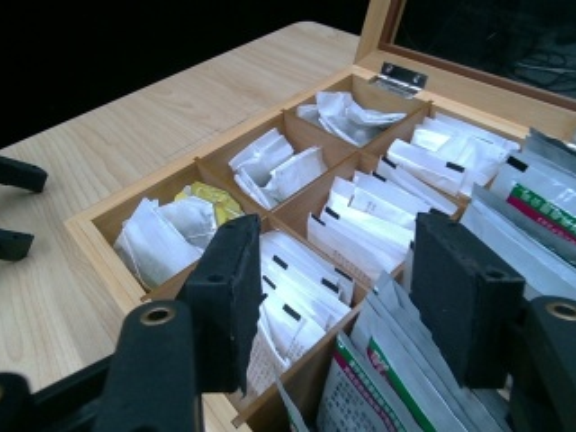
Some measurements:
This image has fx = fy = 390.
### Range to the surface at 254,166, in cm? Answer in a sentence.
The surface at 254,166 lies at roughly 24.9 centimeters from the camera.

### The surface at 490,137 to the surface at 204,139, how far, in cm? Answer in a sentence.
Measured in 3D, the distance from the surface at 490,137 to the surface at 204,139 is 26.0 centimeters.

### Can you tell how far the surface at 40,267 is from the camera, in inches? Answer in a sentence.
Looking through the camera, the surface at 40,267 is about 11.6 inches away.

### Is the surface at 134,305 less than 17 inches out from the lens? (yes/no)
yes

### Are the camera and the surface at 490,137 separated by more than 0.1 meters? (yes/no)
yes

